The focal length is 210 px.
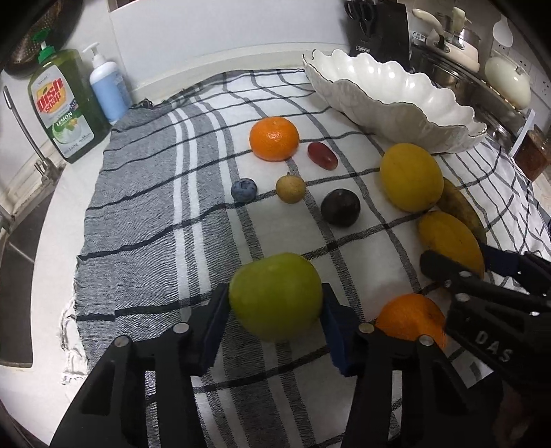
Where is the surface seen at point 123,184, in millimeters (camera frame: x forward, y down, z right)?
(190, -56, -168)

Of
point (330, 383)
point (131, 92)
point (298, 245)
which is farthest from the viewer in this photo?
point (131, 92)

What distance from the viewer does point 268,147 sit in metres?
0.175

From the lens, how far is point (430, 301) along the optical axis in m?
0.091

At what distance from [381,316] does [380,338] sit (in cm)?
3.8

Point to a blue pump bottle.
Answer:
(106,86)

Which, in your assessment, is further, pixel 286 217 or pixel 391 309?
pixel 286 217

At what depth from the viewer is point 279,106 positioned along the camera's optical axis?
25.6 centimetres

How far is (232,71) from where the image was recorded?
311mm

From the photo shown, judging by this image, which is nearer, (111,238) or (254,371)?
(254,371)

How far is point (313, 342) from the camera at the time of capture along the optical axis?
0.115 metres

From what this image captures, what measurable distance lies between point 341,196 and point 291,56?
1.419 feet

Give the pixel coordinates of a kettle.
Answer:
[448,33]

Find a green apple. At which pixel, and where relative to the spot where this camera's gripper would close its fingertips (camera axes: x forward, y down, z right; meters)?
(275,296), offset (-0.043, -0.008, 0.001)

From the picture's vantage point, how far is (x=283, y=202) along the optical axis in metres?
0.168

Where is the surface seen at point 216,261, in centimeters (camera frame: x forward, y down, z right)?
(14.4, 1.9, -4.0)

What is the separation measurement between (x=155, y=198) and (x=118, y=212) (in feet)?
0.144

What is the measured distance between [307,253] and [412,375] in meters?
0.104

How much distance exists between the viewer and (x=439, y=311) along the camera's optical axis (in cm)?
8.8

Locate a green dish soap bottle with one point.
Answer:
[63,104]

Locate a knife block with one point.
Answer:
(376, 30)

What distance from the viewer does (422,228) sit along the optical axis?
135 millimetres
